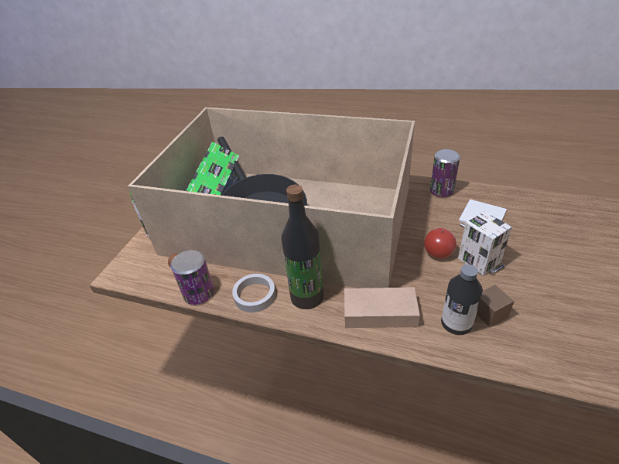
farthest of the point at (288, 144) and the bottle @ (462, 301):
point at (288, 144)
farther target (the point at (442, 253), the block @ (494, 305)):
point at (442, 253)
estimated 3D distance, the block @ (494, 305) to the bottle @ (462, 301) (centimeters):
9.9
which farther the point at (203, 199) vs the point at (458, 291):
point at (203, 199)
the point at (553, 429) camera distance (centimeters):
132.1
